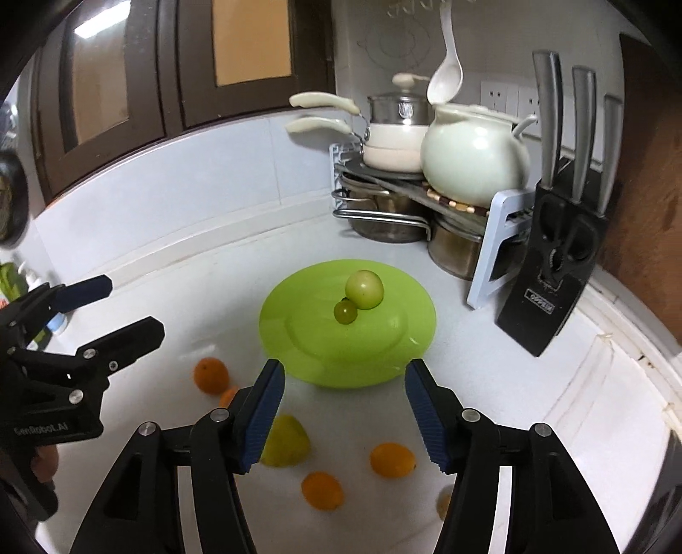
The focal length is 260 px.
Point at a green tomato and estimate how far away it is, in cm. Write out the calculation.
Position in the image: (363, 285)
Opposite edges: (351, 275), (379, 303)
Size in pixels = √((379 − 351)² + (303 − 275)²) = 40 px
Real size ≈ 5.0 cm
Depth = focal length × real size / size in pixels = 260 × 5.0 / 40 = 32.5 cm
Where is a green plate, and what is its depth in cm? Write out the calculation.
Position in the image: (320, 350)
Opposite edges: (259, 323), (435, 323)
Size in pixels = 435 − 259 = 176 px
Real size ≈ 21.5 cm
Depth = focal length × real size / size in pixels = 260 × 21.5 / 176 = 31.8 cm
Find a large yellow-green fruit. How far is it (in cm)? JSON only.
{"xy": [287, 445], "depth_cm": 17.9}
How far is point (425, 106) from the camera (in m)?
0.346
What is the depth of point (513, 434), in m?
0.065
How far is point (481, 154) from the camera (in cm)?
23.9
